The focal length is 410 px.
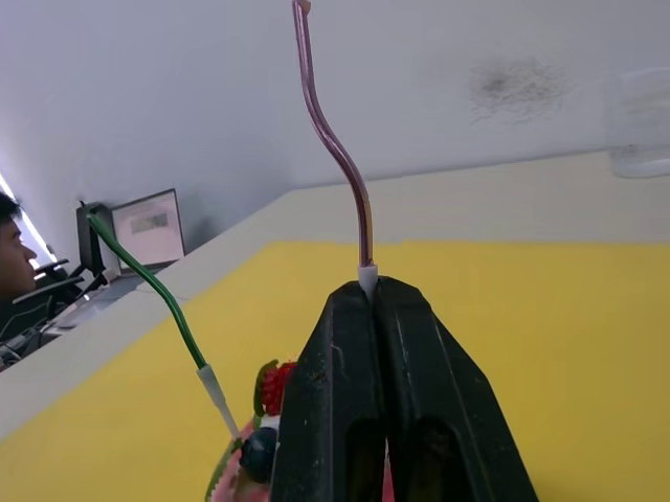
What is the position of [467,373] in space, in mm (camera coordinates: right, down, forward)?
(22, 20, 66)

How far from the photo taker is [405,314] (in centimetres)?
7.6

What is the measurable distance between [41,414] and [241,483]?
1.115 ft

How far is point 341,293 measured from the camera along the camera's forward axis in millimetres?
85

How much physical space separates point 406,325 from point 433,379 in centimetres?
1.2

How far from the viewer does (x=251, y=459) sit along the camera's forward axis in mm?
118

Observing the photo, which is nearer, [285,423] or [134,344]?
[285,423]

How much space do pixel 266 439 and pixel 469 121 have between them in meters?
0.580

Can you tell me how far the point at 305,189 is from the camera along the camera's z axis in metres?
0.850

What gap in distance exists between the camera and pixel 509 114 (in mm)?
559

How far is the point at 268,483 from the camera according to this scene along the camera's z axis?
11.6 cm

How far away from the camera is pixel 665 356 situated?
0.199m

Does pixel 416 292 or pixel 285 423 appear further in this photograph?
pixel 416 292

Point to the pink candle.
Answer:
(332, 147)

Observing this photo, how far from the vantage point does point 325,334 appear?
7.4 cm

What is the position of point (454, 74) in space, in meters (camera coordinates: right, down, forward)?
(0.173, -0.253, 0.581)

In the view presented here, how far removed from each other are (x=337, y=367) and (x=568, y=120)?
57.5 cm
